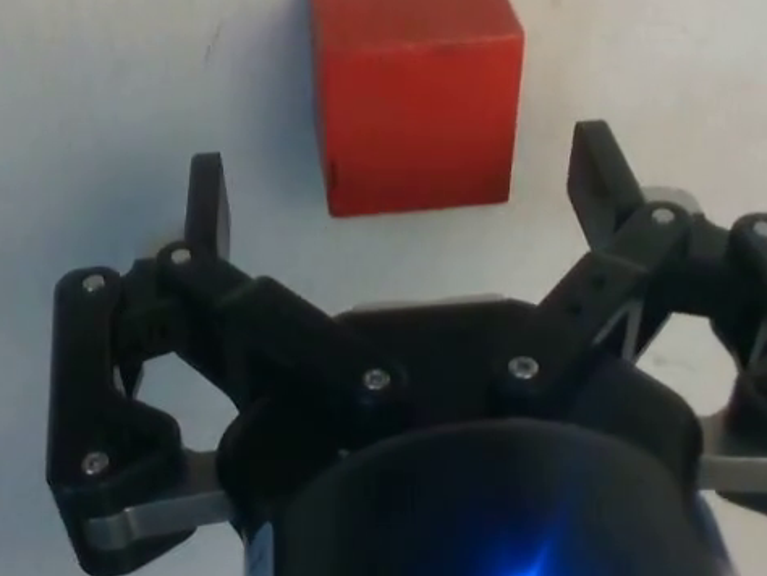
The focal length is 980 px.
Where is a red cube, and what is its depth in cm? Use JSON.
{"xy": [416, 39], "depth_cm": 23.7}
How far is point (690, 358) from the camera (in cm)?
37.6
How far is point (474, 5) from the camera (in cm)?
24.8
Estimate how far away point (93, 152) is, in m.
0.307
